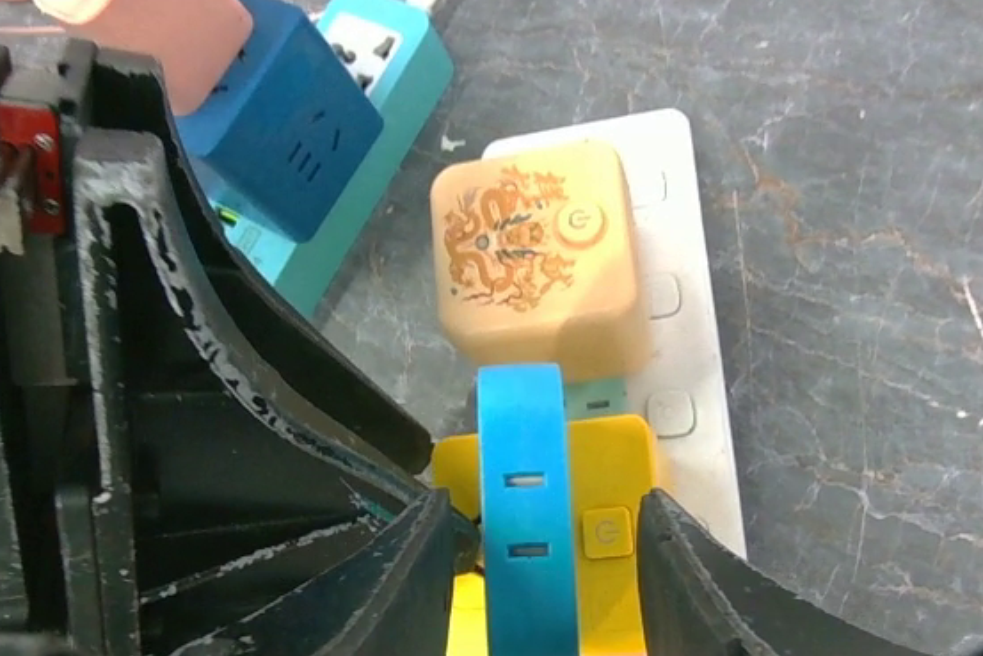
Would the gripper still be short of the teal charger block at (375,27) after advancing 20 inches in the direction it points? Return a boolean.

False

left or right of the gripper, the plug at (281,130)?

left

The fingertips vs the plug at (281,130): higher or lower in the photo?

Lower

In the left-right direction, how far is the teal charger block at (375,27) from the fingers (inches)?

2.8 to the left

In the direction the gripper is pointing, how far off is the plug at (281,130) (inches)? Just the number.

6.0

